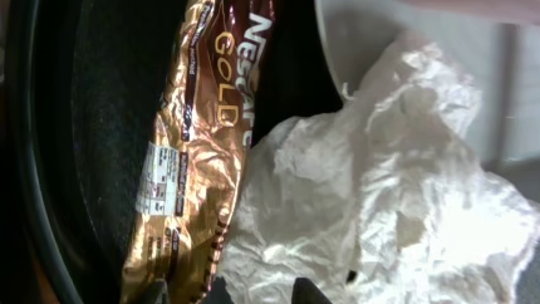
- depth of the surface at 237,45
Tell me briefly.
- It's about 0.136 m away.
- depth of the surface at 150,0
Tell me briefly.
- The camera is 0.145 m from the surface at 150,0.
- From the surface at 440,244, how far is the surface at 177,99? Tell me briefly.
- Close to 0.090 m.
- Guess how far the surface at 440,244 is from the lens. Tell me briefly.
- The depth is 0.121 m.
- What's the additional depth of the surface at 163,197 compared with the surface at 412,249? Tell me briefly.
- My estimate is 0.029 m.
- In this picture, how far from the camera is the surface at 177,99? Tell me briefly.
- I'd estimate 0.131 m.
